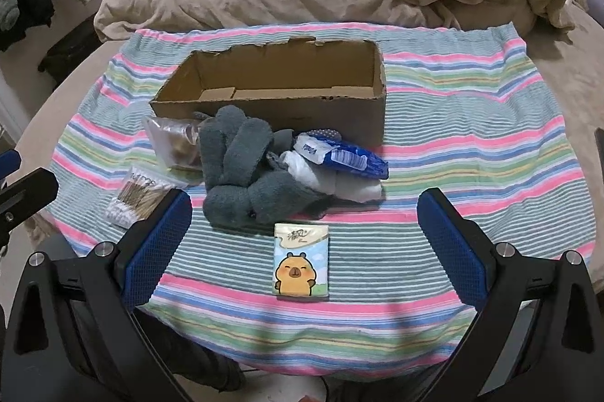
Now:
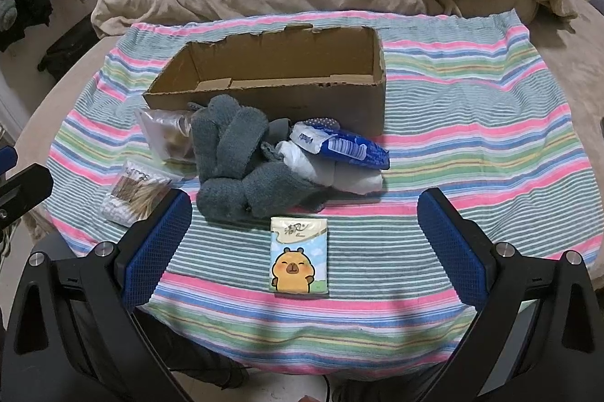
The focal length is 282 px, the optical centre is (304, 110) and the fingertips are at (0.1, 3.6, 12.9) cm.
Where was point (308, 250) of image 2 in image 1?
[310, 255]
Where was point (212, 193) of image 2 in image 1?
[218, 200]
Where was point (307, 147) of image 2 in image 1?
[311, 157]
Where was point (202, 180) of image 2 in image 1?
[208, 187]
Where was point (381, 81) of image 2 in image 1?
[382, 95]
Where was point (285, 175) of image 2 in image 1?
[288, 184]
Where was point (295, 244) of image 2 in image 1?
[298, 249]
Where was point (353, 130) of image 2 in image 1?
[354, 141]
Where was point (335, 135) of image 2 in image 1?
[337, 147]
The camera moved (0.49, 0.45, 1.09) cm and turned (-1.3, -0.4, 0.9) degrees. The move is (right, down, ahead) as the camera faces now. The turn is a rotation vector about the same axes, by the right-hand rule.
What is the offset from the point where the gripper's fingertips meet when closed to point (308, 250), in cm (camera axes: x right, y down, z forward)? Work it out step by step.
Match in image 1: (310, 255)
Lens distortion: too large to triangulate
Estimated depth ≈ 20.1 cm
Right of the camera ≈ 0.3 cm
Down from the camera ≈ 11.0 cm
From the fingertips = (right, down, depth) - fingertips = (0.3, 11.0, 20.1) - (0.1, 3.6, 12.9) = (0.2, 7.4, 7.2) cm
Between the fingers? no
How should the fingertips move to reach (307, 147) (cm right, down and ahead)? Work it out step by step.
Match in image 1: (311, 157)
Lens distortion: small
Without the rotation = (311, 157) rotated by (1.3, 0.4, -0.9) degrees = (314, 150)
Parallax in x = 314 - 307 = 7 px, too small to triangulate
Estimated depth ≈ 21.2 cm
Right of the camera = (x - centre x) * depth / focal length = (307 - 304) * 21.2 / 282 = 0.2 cm
Down from the camera = (y - centre y) * depth / focal length = (147 - 110) * 21.2 / 282 = 2.8 cm
From the fingertips = (right, down, depth) - fingertips = (0.2, 2.8, 21.2) - (0.1, 3.6, 12.9) = (0.1, -0.8, 8.3) cm
Between the fingers? no
